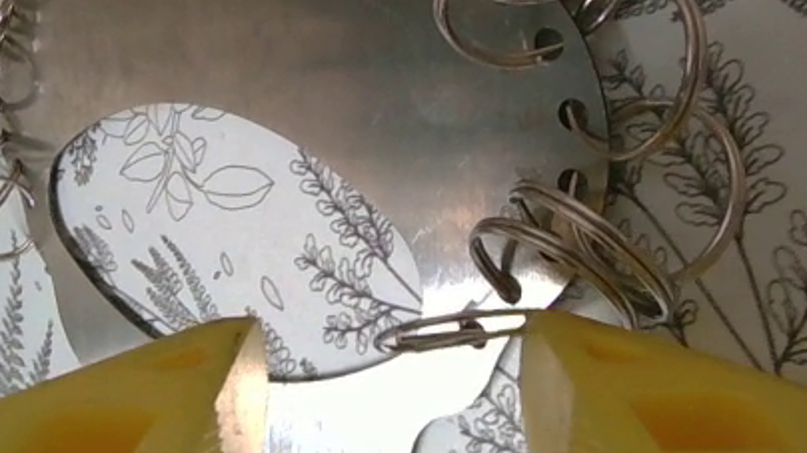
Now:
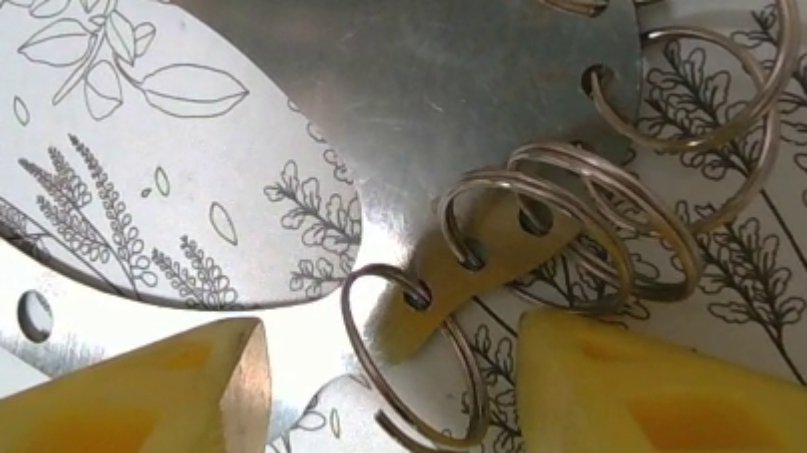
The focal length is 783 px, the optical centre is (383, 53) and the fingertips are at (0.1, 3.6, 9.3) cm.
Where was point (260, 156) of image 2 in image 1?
[288, 233]
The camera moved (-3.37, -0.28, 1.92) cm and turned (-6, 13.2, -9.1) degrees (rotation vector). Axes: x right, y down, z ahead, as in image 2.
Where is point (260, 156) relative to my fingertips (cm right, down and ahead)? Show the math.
Same point in image 1: (288, 233)
Lens distortion: small
With the camera's turn undone = (288, 233) rotated by (6, -13.2, 9.1) degrees = (78, 124)
Parallax in x = 78 - 260 = -182 px
Pixels from centre = 78 - 383 = -305 px
Depth = (focal length * move right - pixels from centre * move ahead) / parallax = (783 * (-3.37) - (-305) * 1.92) / (-182) = (-2638.71 - (-585.6)) / (-182) = -2053.11 / (-182) = 11.3 cm
Right of the camera = (x - centre x) * depth / focal length = (260 - 383) * 11.3 / 783 = -1.8 cm
Down from the camera = (y - centre y) * depth / focal length = (156 - 53) * 11.3 / 783 = 1.5 cm
Offset = (right, down, depth) - fingertips = (-1.8, 1.5, 11.3) - (0.1, 3.6, 9.3) = (-1.9, -2.1, 2.0) cm
Between the fingers? no
